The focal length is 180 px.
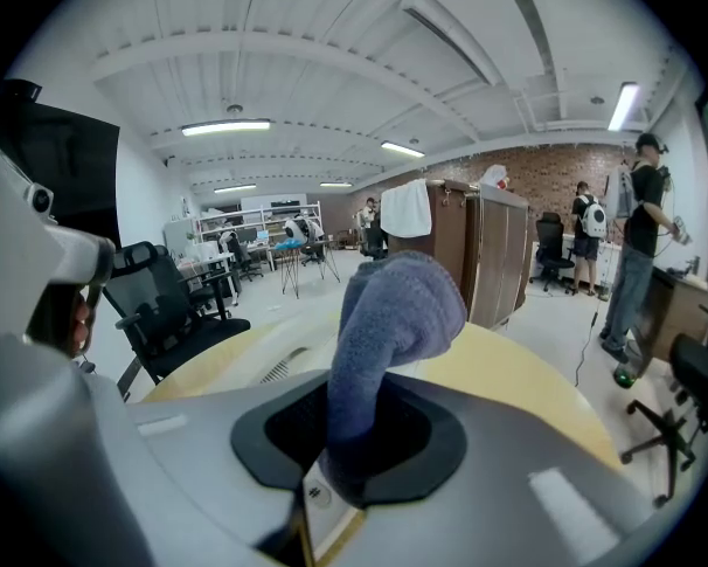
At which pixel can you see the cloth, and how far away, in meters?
[394, 325], 0.077 meters

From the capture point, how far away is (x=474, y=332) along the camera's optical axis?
26.7 cm

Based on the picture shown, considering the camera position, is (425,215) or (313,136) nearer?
(425,215)

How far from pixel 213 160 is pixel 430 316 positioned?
5.03 meters

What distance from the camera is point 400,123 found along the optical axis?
256.6 cm

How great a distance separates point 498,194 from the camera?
730mm

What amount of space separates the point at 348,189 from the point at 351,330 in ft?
19.32

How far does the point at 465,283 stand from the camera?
0.82 metres

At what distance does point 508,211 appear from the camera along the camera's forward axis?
806 millimetres

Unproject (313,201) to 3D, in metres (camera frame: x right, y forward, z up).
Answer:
(-1.238, 5.058, 2.515)

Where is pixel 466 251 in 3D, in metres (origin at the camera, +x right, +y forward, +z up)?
(0.558, 0.778, 0.157)

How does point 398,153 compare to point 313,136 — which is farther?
point 398,153

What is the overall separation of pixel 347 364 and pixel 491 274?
109.9cm

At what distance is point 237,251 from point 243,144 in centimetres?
224.7

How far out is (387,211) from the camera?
33.36 inches

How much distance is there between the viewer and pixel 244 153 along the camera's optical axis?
2.98 meters

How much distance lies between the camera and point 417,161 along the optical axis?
4.02 metres

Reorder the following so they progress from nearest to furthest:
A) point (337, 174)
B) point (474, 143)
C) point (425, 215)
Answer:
1. point (425, 215)
2. point (474, 143)
3. point (337, 174)
